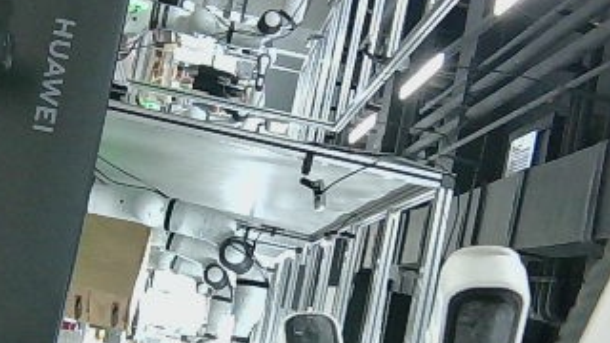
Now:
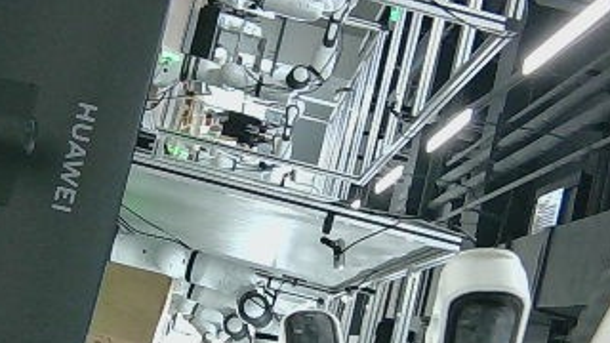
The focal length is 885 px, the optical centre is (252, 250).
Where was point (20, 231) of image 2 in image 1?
[0, 154]
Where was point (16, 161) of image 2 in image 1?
out of view
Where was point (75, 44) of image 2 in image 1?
out of view
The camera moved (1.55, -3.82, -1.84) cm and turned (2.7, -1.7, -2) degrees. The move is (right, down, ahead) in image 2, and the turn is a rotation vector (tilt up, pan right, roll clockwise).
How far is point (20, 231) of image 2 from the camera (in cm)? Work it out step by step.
Match in image 1: (0, 154)
Lens distortion: small
Without the rotation = (0, 154) rotated by (-2.7, 1.7, 2) degrees = (32, 188)
Disparity in y = 188 - 231 = -43 px
Pixels from centre = 188 - 250 = -62 px
Depth = (focal length * move down - pixels from centre * move ahead) / disparity = (885 * (-3.82) - (-62) * (-1.84)) / (-43) = (-3380.7 - 114.08) / (-43) = -3494.78 / (-43) = 81.3 cm
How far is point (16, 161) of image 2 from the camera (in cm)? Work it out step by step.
Match in image 1: out of view, so can't triangulate
Depth by eye ~ 81.3 cm
